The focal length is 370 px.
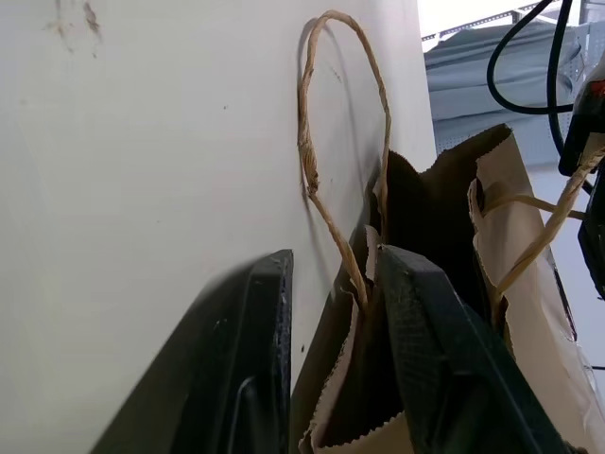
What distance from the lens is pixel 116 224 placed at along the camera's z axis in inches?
2.52

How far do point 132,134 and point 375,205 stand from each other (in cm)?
14.8

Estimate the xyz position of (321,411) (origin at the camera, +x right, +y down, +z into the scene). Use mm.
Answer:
(6, 48, 97)

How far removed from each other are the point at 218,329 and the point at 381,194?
5.47 inches

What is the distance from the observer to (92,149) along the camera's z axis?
0.060 metres

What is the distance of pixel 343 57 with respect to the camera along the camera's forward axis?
0.171 m

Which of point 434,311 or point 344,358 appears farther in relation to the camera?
point 344,358

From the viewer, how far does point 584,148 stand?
0.609 feet

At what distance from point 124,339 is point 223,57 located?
66 mm

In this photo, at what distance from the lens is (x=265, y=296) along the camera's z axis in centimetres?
7.1

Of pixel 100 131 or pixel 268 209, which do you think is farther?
pixel 268 209

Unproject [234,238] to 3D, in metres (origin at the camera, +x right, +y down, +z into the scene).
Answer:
(-0.015, 0.003, 0.091)

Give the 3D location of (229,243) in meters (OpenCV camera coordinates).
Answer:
(-0.016, 0.004, 0.089)

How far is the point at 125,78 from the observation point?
6.6cm

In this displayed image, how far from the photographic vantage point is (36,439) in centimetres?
5.4

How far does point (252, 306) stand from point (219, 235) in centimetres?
2.4

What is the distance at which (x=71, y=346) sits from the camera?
0.058 meters

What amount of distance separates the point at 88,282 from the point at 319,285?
7.7cm

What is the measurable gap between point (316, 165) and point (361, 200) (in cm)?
5.4

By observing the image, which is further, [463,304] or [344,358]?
[344,358]

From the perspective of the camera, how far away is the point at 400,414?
0.091 metres
